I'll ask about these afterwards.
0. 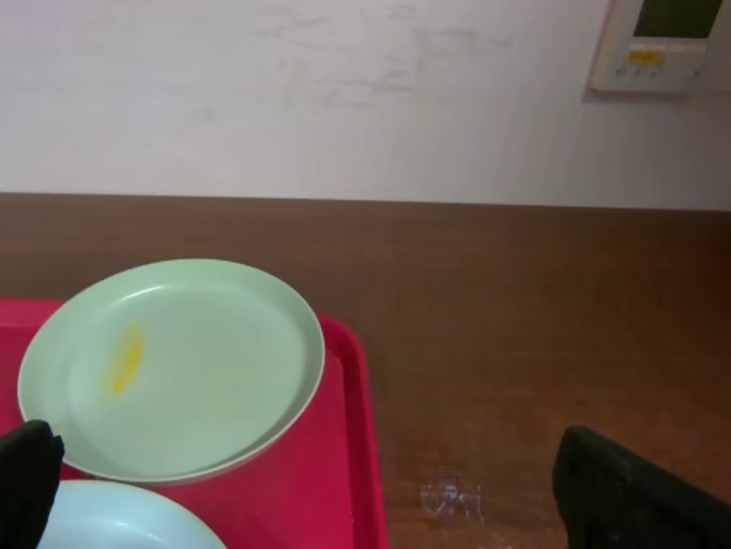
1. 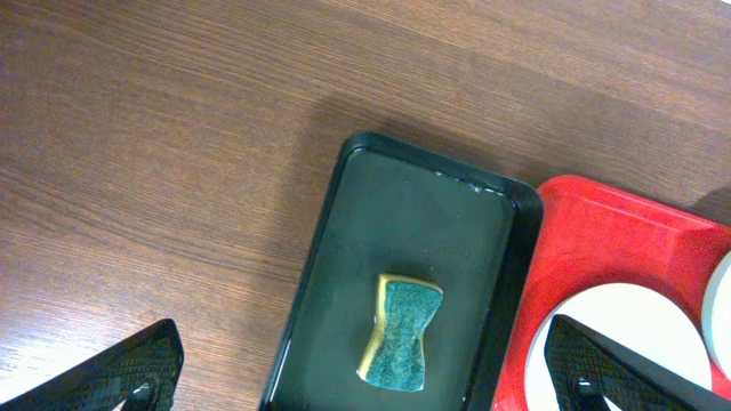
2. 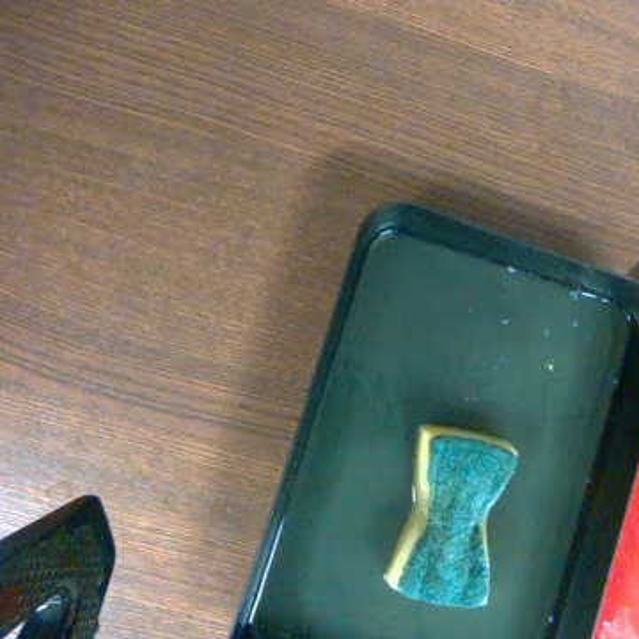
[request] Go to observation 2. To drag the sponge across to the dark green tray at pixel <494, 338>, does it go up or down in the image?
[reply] Up.
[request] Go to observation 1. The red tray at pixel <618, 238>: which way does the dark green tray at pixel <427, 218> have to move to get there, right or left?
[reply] Right.
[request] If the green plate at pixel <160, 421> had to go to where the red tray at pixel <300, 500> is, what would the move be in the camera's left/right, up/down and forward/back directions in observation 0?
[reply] 8.3 cm to the right, 2.9 cm down, 3.9 cm back.
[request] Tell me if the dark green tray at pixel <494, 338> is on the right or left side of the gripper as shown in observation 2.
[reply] Right.
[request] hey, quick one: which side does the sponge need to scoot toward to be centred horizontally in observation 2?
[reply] Left.
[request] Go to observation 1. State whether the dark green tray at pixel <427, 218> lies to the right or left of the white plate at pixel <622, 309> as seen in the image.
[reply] Left.
